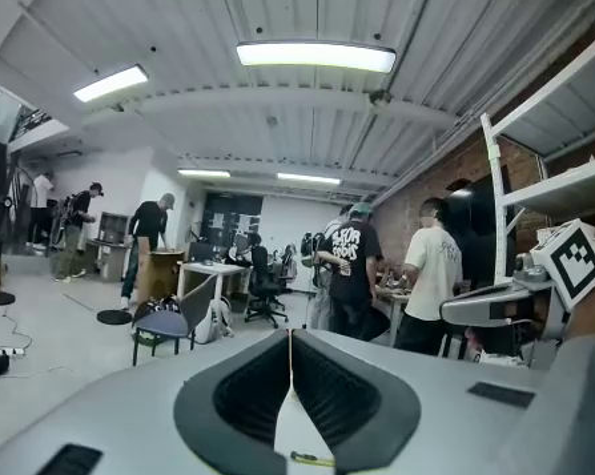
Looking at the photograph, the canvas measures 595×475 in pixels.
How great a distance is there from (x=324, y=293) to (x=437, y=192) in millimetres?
2003

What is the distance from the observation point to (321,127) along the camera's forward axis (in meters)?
2.661

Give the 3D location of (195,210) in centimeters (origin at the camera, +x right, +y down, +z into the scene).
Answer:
(-268.1, -69.4, 487.1)

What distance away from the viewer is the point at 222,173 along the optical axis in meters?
3.622

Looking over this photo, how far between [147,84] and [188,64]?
0.774 metres

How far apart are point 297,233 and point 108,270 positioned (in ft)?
12.848

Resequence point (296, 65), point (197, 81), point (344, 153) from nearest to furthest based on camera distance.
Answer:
point (296, 65), point (197, 81), point (344, 153)

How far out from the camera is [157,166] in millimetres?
3486

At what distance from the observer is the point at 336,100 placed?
1.900 meters

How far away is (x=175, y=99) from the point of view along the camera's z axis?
2024mm

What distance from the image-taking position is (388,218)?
13.171 feet

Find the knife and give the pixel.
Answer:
(310, 461)

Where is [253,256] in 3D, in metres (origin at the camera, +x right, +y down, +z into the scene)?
(-0.640, 0.274, 2.876)

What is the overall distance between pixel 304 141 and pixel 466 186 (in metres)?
2.484

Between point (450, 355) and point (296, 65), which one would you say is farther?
point (296, 65)

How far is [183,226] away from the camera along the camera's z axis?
15.000 feet

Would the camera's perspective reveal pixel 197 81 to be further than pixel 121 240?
No

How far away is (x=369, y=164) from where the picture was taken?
3.604 meters
